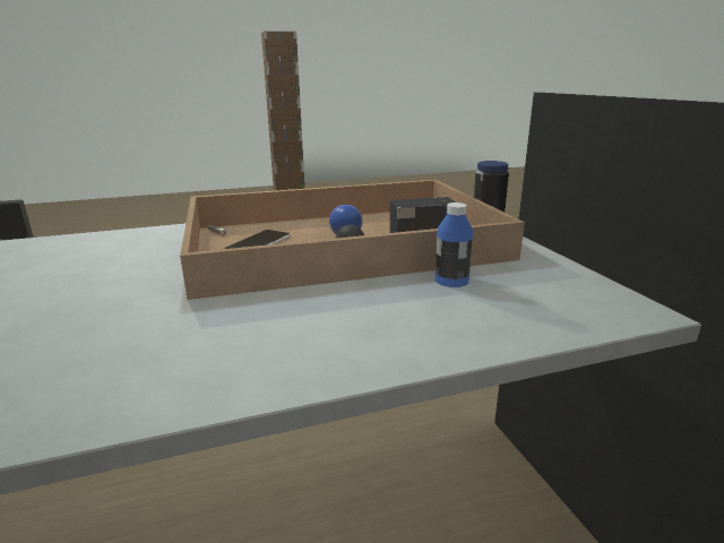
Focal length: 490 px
The distance of the phone located at 261,239 from the point at 57,417 is about 563 mm.
As far as I can tell, the bottle located at 454,248 is 784 mm from the camera.
The depth of the phone located at 261,239 exceeds that of the point at 405,263 by 159 mm.
Of the pair the ball located at 344,217 and the point at 270,53, the one farther out is the point at 270,53.
The camera sees the point at 57,417 at a depth of 511 mm.
